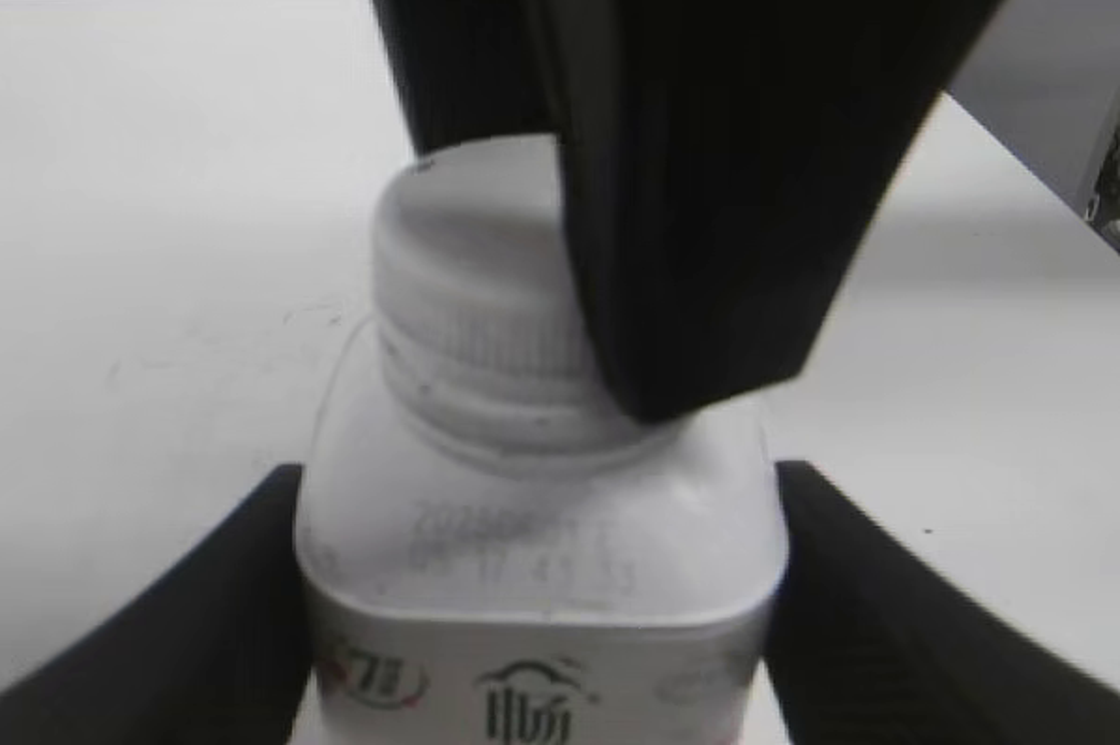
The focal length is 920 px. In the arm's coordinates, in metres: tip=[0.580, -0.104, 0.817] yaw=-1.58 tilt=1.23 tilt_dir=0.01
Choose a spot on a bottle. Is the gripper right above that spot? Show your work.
Bottle: pixel (540, 577)
Going straight down, the gripper lands at: (541, 537)
Offset right in the picture ≈ 0.000 m
Offset up in the picture ≈ -0.017 m
Picture right, in the arm's axes = (cos(yaw), sin(yaw)) = (cos(-1.58), sin(-1.58)) = (-0.009, -1.000)
Picture up, in the arm's axes = (-sin(yaw), cos(yaw)) = (1.000, -0.009)
Move = offset right × picture right + offset up × picture up = 0.000 × (-0.009, -1.000) + (-0.017) × (1.000, -0.009) = (-0.017, 0.000) m
New position = tip + move = (0.580, -0.104) + (-0.017, 0.000) = (0.563, -0.104) m
Distance to move = √((-0.017)² + 0.000²) = 0.017 m
Lined up (within 0.02 m)? 0.017 < 0.02, so yes
